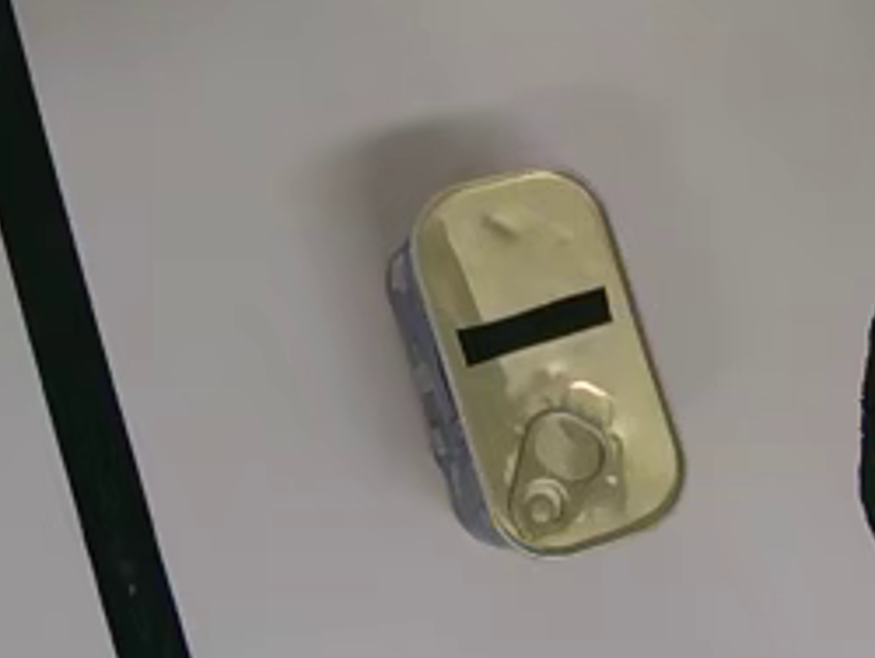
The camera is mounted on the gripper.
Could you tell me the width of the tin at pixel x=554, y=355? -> 6.1 cm
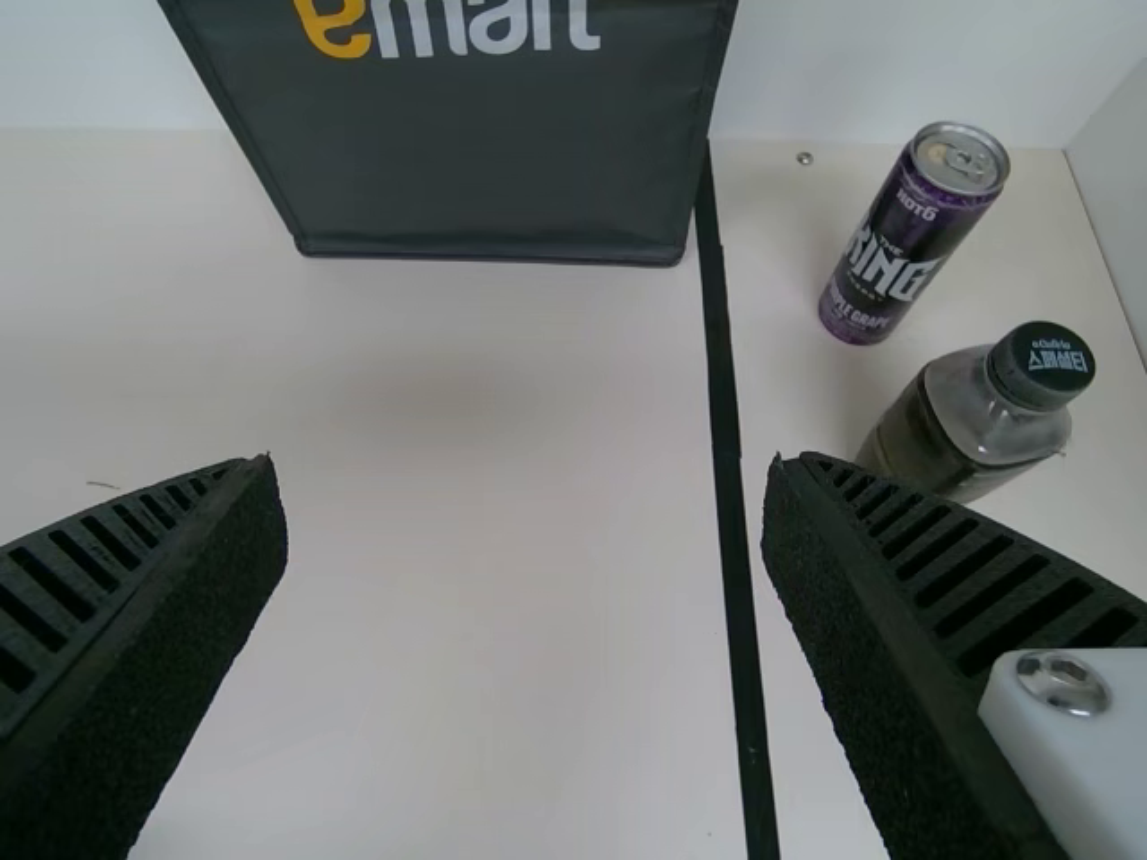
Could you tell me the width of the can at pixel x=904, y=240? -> 5.6 cm
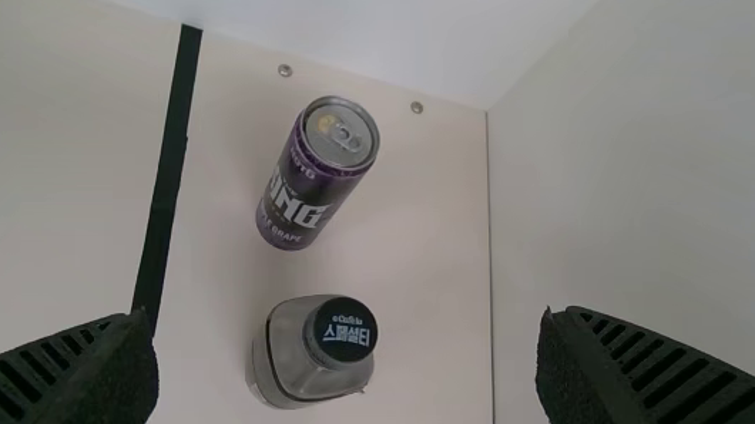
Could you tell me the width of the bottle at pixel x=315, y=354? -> 6.6 cm
